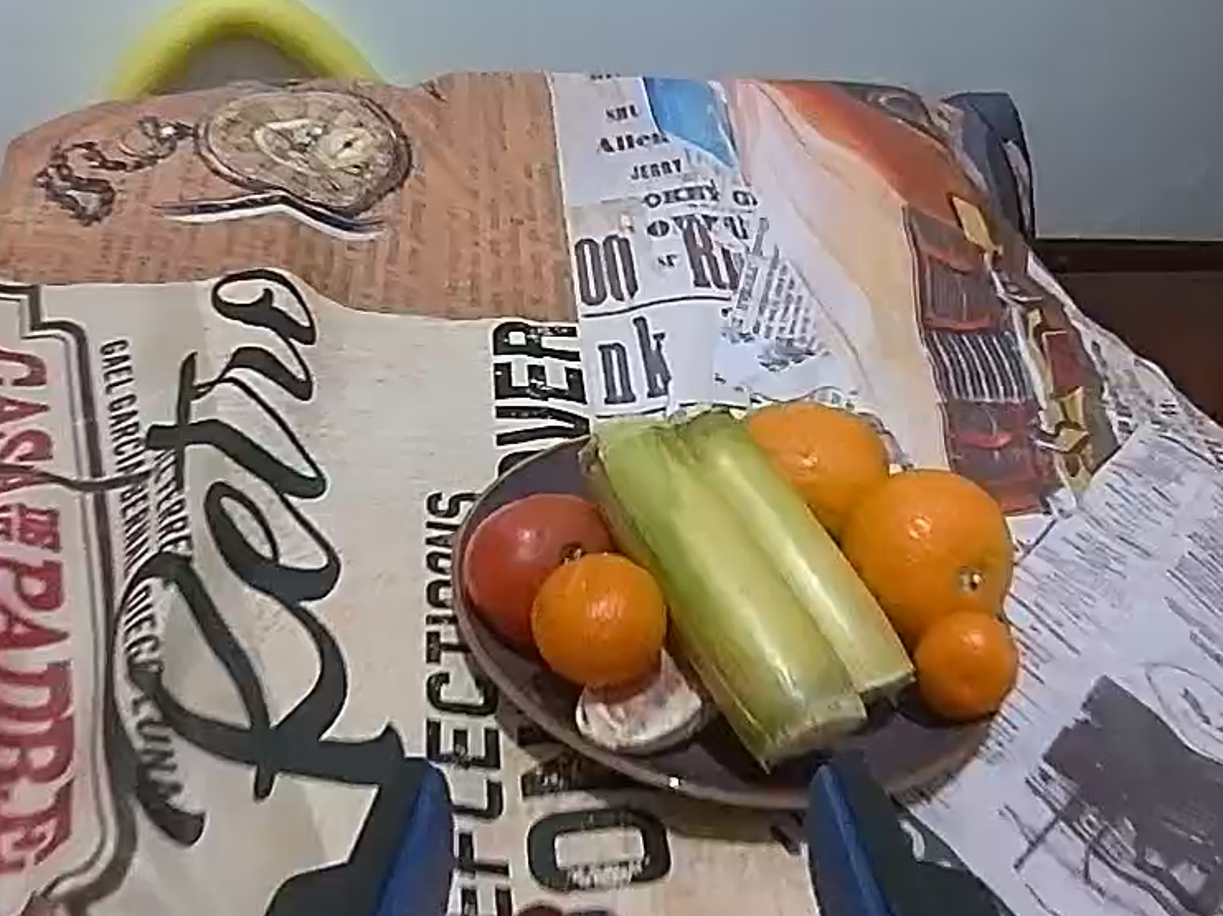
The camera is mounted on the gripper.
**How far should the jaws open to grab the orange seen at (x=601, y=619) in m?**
0.037

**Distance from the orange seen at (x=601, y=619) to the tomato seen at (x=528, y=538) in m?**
0.043

